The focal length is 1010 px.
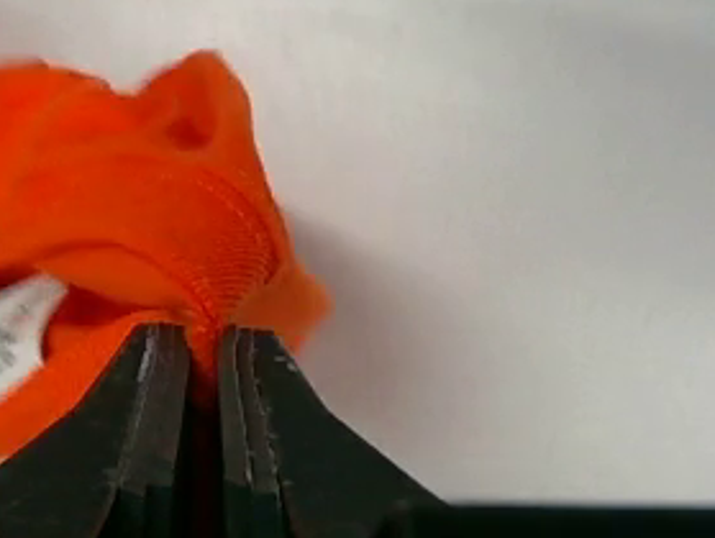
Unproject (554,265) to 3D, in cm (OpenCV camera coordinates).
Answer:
(6.2, -0.2, 33.5)

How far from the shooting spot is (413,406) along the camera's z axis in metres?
0.34

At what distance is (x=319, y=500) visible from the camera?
83 millimetres

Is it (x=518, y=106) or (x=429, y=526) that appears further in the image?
(x=518, y=106)

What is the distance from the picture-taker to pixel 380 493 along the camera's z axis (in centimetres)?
8.5

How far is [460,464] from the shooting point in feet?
1.11

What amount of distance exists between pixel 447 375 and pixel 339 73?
0.11 meters

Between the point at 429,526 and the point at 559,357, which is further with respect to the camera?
the point at 559,357

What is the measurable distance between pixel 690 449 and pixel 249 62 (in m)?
0.19

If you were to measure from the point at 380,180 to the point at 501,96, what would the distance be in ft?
0.16

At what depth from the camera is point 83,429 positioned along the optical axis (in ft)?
0.32

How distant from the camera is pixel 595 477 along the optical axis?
0.33m

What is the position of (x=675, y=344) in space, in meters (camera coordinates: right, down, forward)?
(0.096, 0.023, 0.329)

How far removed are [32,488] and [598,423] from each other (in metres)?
0.27

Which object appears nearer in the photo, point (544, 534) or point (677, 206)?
point (544, 534)

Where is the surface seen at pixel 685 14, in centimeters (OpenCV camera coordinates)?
(10.3, -8.1, 33.2)

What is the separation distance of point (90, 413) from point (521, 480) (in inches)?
9.82

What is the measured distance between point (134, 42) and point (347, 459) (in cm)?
29.8

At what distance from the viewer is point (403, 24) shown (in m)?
0.35

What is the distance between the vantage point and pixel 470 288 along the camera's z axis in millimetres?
339

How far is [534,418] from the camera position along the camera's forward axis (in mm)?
334
